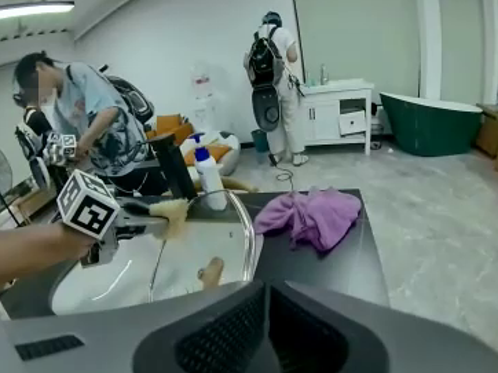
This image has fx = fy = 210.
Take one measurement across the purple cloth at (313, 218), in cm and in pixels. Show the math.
Actual size ~ 17.2 cm
Endpoints: (261, 208), (353, 226)
Apparent size = sqrt((353 - 261)**2 + (226 - 208)**2) = 94 px
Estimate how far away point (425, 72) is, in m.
2.103
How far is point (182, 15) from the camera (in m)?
2.344
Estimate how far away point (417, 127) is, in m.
1.921
